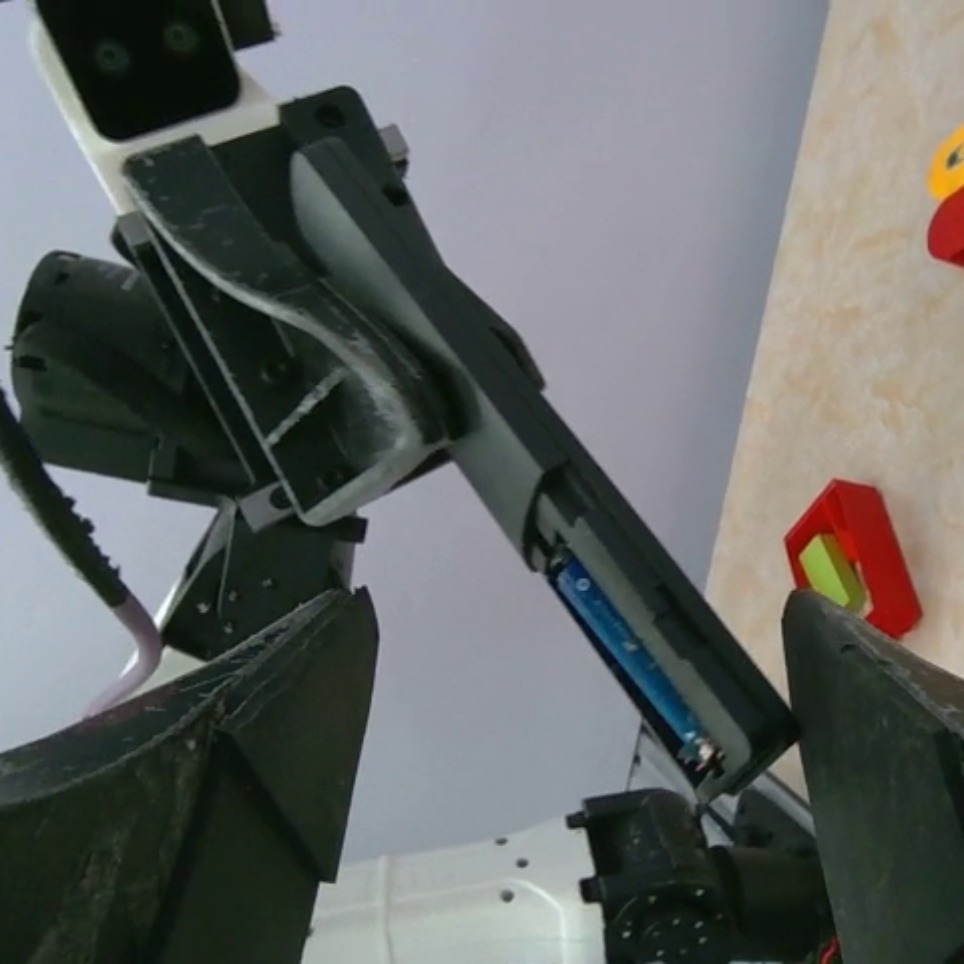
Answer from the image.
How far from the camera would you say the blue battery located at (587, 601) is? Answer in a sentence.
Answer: I'd say 5.7 inches.
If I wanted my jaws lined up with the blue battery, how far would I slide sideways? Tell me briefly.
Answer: For the blue battery: 0.1 inches right.
